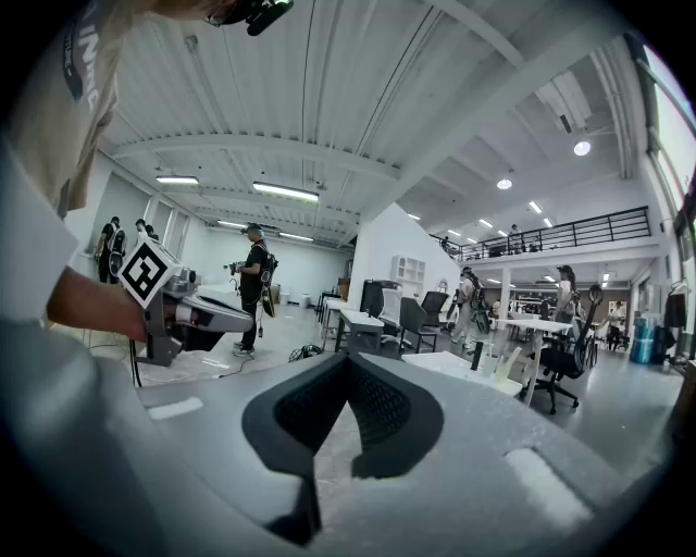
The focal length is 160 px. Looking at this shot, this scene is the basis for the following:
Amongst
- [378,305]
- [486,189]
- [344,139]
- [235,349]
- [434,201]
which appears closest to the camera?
[344,139]

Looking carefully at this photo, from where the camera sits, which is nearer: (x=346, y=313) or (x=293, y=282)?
(x=346, y=313)

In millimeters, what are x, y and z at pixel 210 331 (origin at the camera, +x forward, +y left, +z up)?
(180, 186, -75)

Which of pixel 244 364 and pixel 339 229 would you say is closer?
pixel 244 364

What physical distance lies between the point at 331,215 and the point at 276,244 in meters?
2.95

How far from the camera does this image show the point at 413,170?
1660 millimetres

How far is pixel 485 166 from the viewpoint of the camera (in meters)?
4.21

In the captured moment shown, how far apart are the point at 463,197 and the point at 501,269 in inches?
138.59

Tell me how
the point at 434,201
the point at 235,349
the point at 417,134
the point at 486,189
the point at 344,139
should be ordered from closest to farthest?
the point at 417,134 < the point at 344,139 < the point at 235,349 < the point at 486,189 < the point at 434,201

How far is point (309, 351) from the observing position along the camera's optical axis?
6.910ft

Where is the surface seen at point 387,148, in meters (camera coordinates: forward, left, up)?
(1.697, -0.485, 1.550)

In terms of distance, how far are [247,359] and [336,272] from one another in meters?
4.40

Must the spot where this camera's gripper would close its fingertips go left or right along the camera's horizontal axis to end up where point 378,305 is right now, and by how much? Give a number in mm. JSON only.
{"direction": "right", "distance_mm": 570}

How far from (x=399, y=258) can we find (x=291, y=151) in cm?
345.5

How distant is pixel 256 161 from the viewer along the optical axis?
2118 mm

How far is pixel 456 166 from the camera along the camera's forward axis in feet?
15.59

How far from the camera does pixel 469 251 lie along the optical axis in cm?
615.6

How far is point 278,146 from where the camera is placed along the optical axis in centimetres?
163.7

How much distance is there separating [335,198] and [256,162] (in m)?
1.59

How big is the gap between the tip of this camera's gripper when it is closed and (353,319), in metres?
1.90

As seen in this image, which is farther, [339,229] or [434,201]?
[434,201]

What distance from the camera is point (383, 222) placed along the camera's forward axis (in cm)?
423.6

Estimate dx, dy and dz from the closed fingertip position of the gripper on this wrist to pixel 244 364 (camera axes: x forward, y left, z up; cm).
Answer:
(160.0, 127.7, -105.5)

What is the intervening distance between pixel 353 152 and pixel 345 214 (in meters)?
1.86

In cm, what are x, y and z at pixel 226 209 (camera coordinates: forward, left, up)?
(429.7, 378.7, 207.3)

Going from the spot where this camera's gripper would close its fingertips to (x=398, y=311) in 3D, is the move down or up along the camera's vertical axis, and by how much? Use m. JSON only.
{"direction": "down", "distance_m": 0.466}

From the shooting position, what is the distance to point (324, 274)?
589.1 cm
